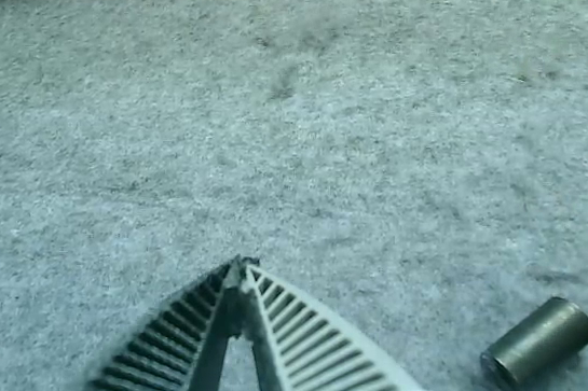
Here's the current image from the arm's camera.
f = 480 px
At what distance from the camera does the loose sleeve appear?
15.7 centimetres

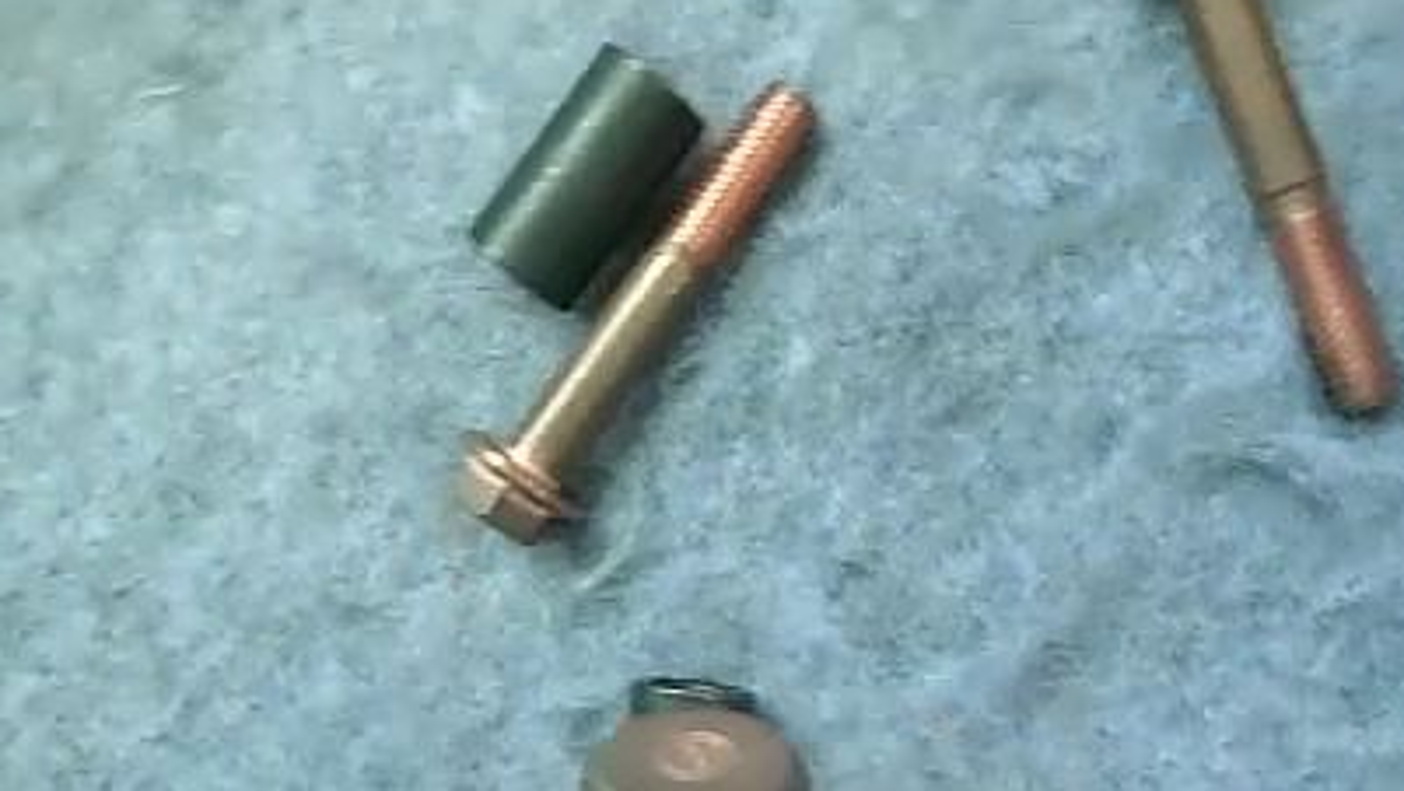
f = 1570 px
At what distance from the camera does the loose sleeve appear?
21.7 centimetres

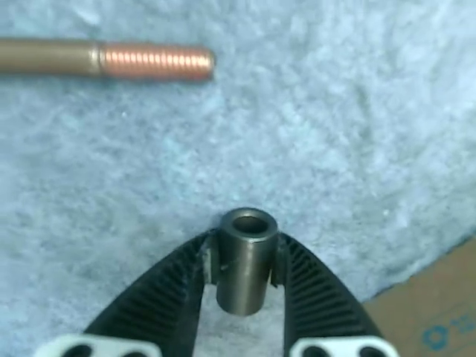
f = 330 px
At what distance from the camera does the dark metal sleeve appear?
10.3 centimetres

